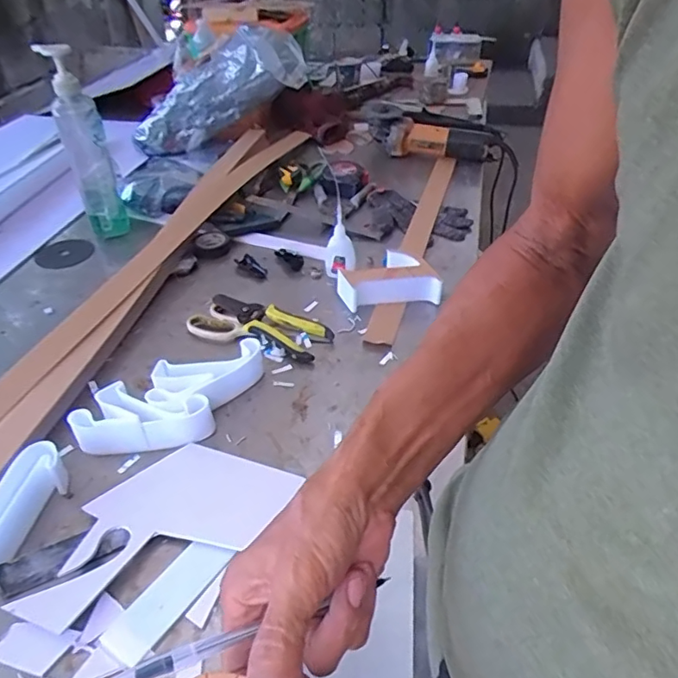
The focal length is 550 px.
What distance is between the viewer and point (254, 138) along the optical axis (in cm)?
120.3

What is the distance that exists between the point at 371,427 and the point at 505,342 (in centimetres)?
11.4

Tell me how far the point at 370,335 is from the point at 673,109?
521 millimetres

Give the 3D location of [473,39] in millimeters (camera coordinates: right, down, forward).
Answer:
(494, -1097, 1999)

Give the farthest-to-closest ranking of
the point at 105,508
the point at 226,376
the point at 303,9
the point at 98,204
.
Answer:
1. the point at 303,9
2. the point at 98,204
3. the point at 226,376
4. the point at 105,508

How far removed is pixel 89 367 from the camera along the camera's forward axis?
0.65 m

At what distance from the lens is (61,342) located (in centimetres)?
64.6

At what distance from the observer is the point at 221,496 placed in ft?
1.70

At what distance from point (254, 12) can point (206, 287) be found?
110.7 cm

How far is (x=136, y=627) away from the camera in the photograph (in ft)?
1.39

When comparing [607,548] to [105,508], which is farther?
[105,508]

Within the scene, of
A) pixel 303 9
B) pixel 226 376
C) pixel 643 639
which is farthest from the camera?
pixel 303 9

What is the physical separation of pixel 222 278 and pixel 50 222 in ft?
1.41

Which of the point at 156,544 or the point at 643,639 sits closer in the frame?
the point at 643,639

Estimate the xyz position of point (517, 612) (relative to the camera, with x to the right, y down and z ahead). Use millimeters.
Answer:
(77, 119, 238)

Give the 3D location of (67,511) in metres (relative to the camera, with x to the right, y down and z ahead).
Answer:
(-0.253, 0.161, 0.509)

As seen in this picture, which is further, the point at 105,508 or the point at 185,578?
the point at 105,508

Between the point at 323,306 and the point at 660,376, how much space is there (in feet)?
1.85

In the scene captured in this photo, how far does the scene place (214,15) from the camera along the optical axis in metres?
1.43

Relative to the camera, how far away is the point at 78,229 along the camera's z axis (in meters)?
0.94

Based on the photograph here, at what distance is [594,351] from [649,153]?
101 mm

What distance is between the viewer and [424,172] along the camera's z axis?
117.1cm

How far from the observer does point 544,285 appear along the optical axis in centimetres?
37.7
